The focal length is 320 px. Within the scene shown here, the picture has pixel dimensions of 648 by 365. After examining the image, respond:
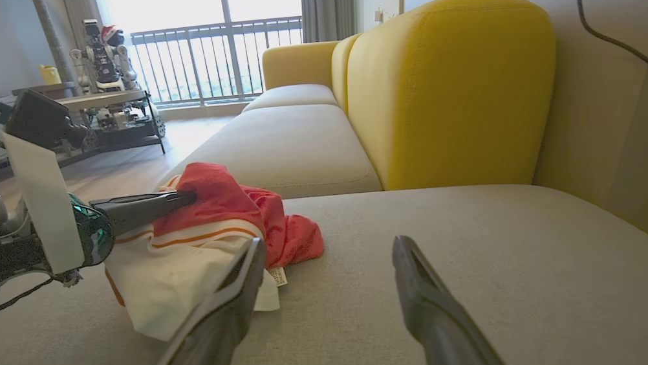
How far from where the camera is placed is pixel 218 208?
0.31m

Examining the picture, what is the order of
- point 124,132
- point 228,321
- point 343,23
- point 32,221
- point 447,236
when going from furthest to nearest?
point 343,23, point 124,132, point 447,236, point 32,221, point 228,321

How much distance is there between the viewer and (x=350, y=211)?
0.46m

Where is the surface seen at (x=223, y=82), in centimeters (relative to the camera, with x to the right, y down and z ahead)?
(-121.4, -119.5, 400.0)

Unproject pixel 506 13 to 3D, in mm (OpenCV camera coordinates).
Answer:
(328, -302, 600)

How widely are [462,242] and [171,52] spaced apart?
4298 mm

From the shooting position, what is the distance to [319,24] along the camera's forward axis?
142.06 inches

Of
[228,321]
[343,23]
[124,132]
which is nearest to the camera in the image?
[228,321]

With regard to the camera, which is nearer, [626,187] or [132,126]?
[626,187]

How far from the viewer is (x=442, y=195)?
519 millimetres

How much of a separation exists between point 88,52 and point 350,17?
96.28 inches

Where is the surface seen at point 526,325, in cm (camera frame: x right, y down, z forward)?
(17.3, 12.1, 25.7)

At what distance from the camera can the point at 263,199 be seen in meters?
0.35

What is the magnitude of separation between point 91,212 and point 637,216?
79.3cm

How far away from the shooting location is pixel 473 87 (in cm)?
62.5

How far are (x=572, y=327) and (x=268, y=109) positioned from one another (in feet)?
5.03

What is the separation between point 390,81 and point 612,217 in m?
0.46

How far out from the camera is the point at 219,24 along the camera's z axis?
12.403 ft

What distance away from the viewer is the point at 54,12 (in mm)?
3070

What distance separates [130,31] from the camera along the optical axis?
12.367 feet

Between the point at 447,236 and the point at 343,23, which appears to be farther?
the point at 343,23

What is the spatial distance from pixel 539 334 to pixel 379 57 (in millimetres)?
737

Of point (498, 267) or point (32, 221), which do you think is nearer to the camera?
point (32, 221)
